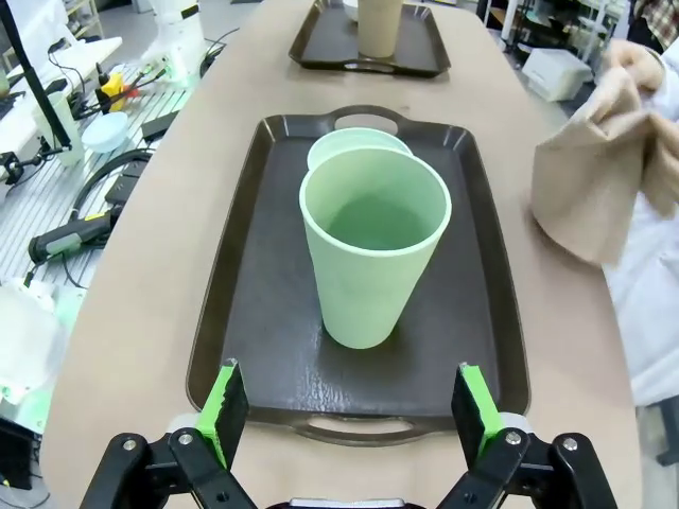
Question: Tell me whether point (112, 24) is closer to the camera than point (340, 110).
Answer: no

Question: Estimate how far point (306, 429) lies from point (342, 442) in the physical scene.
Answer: 29 millimeters

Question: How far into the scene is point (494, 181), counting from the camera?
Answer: 460 millimeters

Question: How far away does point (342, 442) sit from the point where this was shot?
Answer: 258 millimeters

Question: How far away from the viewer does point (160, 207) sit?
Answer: 430 millimeters

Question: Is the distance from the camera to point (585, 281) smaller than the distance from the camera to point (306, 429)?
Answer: no

